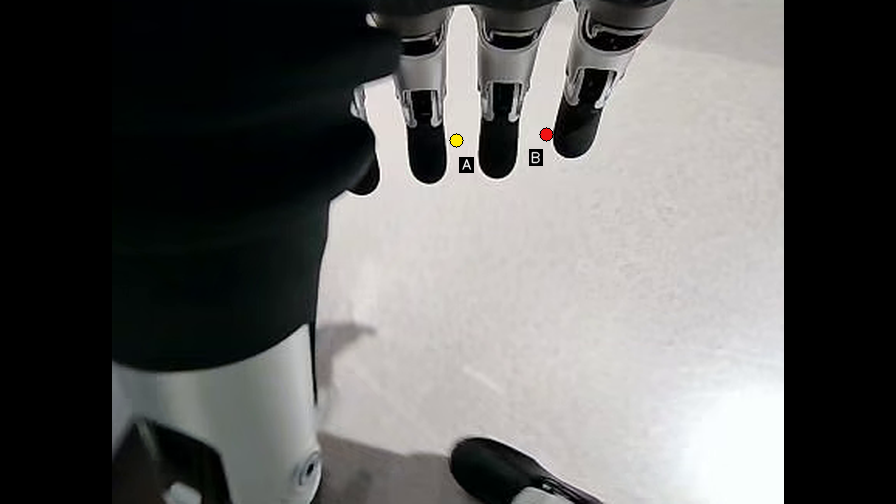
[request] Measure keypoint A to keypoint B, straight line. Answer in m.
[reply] Best guess: 0.147 meters.
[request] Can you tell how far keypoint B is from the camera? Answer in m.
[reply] 0.759 meters, roughly.
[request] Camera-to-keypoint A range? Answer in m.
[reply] Keypoint A sits about 0.799 meters away.
